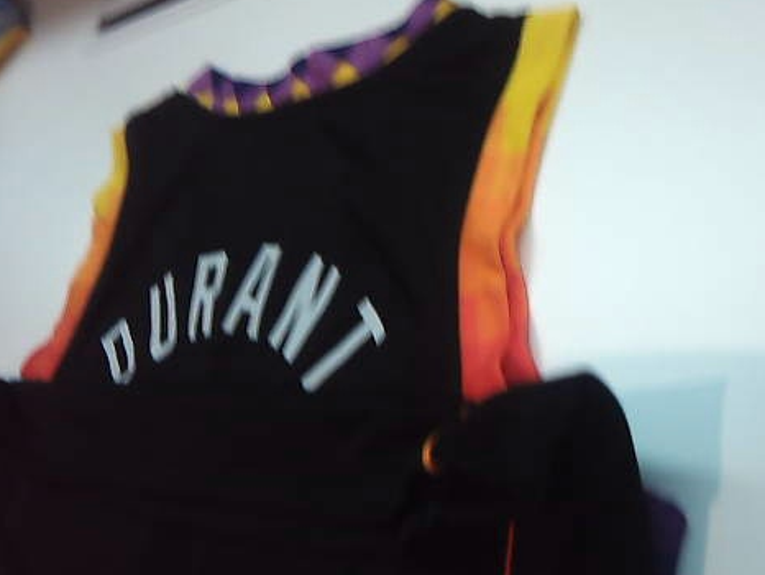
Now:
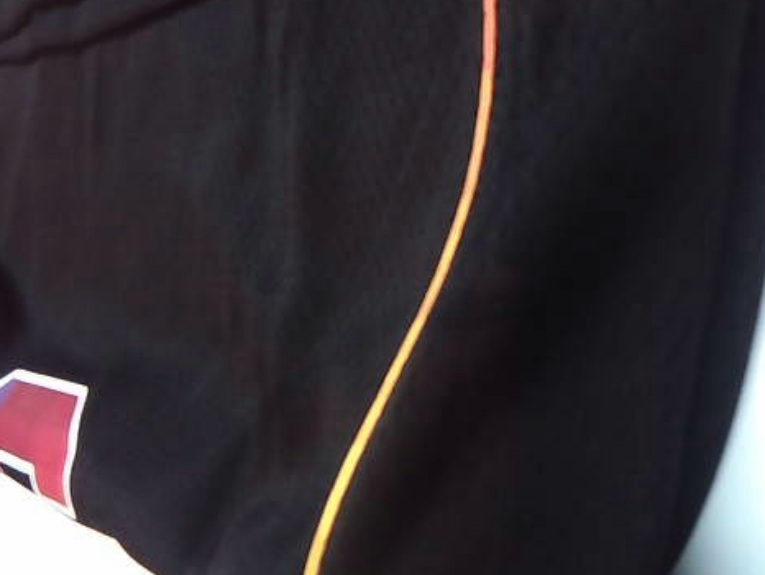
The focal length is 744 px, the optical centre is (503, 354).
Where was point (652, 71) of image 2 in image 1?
out of view
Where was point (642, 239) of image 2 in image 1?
out of view
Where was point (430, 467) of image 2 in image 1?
out of view
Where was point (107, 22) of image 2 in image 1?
[242, 539]
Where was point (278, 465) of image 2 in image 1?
out of view
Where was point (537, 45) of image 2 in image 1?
out of view
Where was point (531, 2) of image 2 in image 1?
out of view
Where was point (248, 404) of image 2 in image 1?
out of view
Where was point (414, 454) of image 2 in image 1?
out of view
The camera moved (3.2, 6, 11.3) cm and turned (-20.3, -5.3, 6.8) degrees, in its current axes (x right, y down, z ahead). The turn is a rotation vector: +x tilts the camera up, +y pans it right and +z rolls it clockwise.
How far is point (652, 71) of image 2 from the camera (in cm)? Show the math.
Same point in image 1: out of view, so can't triangulate
Depth by eye ≈ 9.5 cm
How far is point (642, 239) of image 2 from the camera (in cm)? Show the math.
Same point in image 1: out of view, so can't triangulate
Depth by eye ≈ 10.0 cm
